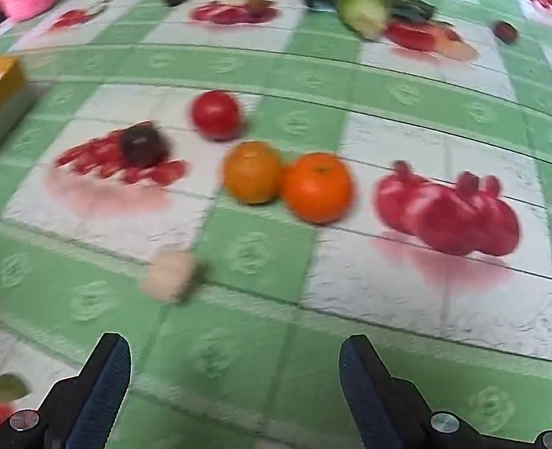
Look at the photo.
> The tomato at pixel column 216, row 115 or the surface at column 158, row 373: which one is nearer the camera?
The surface at column 158, row 373.
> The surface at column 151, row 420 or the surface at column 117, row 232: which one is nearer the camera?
The surface at column 151, row 420.
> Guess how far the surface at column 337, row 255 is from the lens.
19.3 cm.
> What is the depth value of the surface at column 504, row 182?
22.0 cm.
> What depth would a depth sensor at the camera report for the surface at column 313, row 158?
19.3 cm.
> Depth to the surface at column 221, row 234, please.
20.2 cm.
